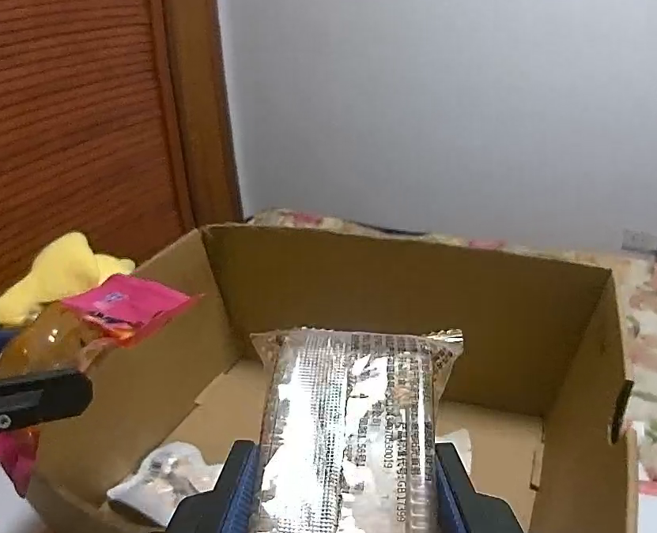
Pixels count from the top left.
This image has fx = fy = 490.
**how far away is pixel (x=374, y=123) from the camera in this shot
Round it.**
2.0m.

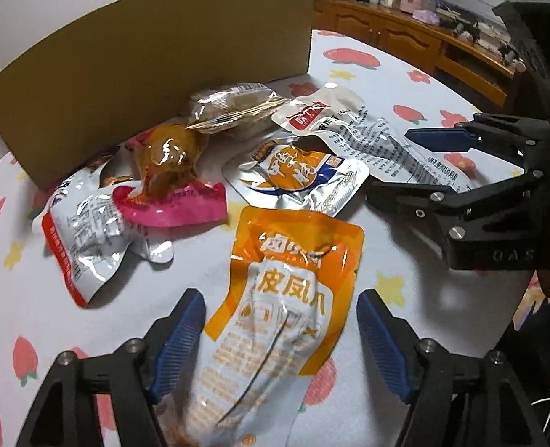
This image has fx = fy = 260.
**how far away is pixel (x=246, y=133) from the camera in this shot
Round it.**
0.2m.

